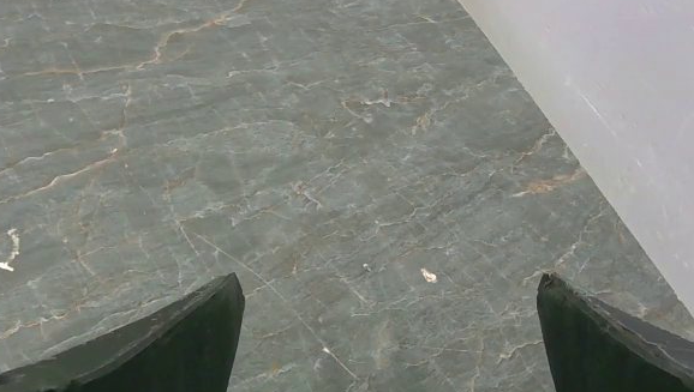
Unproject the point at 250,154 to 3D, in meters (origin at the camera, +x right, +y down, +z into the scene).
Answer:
(-0.057, -0.025, 0.323)

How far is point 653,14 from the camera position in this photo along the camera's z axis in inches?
13.06

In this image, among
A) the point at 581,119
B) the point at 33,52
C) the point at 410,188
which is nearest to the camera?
the point at 410,188

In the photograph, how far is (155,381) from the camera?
0.097m

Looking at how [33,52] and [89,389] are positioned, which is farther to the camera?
[33,52]

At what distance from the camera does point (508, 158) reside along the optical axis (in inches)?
13.92

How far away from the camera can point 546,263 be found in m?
0.297

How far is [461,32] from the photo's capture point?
46.2 cm

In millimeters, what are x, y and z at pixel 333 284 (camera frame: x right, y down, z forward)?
(-6, 46, 266)

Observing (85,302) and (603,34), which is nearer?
(85,302)

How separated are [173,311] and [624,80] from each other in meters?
0.357

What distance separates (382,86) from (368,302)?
186 mm

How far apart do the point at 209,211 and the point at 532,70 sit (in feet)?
1.022

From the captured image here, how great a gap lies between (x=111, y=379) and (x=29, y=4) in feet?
1.318

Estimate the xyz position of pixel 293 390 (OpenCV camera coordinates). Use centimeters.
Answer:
(-2.3, 8.6, 22.6)

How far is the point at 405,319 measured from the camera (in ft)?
0.844

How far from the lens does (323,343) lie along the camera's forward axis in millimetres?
243

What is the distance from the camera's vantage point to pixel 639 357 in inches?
3.25

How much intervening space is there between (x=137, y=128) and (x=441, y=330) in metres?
0.215

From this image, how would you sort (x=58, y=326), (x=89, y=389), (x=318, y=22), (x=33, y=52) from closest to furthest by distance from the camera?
(x=89, y=389), (x=58, y=326), (x=33, y=52), (x=318, y=22)

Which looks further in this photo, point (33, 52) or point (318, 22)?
point (318, 22)

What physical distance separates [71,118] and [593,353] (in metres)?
0.317

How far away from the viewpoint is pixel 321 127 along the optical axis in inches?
13.69
